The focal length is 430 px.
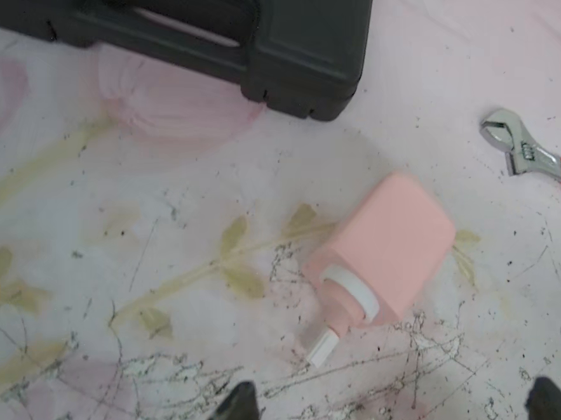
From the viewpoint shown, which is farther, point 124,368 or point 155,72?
point 155,72

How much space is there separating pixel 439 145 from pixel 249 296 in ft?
0.600

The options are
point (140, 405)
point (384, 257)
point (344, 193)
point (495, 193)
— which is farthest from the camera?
point (495, 193)

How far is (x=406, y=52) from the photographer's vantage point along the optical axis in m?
0.352

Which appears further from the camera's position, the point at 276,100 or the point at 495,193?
the point at 495,193

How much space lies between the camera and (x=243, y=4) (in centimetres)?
27.4

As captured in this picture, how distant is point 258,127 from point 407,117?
12.0 cm

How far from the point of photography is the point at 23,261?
0.886 feet

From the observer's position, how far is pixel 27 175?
0.282 meters

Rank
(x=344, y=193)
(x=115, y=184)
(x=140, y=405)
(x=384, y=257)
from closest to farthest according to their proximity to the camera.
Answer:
(x=384, y=257), (x=140, y=405), (x=115, y=184), (x=344, y=193)

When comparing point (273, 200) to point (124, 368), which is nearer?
point (124, 368)

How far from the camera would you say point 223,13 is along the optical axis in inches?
11.39

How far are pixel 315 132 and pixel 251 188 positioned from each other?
0.061 metres

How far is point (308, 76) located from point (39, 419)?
0.211m

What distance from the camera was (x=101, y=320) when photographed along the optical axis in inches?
10.53

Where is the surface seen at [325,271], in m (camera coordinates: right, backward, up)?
(0.025, -0.226, -0.029)

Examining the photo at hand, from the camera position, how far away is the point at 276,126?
0.313m

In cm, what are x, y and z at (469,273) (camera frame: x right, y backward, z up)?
(14.2, -30.6, -4.6)

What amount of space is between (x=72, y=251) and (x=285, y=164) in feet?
0.418

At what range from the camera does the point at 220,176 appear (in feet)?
0.976

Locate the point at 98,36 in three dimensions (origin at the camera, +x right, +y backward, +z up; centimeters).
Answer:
(-10.1, -27.6, 9.6)

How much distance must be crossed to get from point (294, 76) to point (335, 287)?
12.3 cm

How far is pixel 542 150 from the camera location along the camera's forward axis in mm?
337
